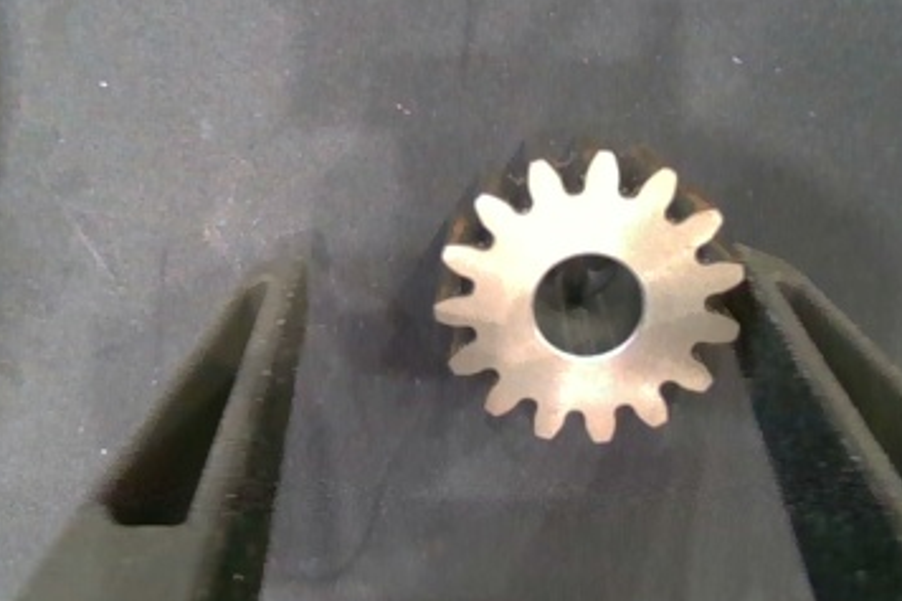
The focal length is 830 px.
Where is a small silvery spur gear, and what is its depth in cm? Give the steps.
Pixel: (566, 292)
Endpoints: (579, 412), (603, 150)
Apparent size = √((603 - 579)² + (412 - 150)²) = 263 px
Actual size ≈ 3.6 cm
Depth = focal length × actual size / apparent size = 830 × 3.6 / 263 = 11.4 cm
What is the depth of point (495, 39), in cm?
12.4
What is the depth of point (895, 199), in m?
0.127
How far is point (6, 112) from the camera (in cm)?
13.3
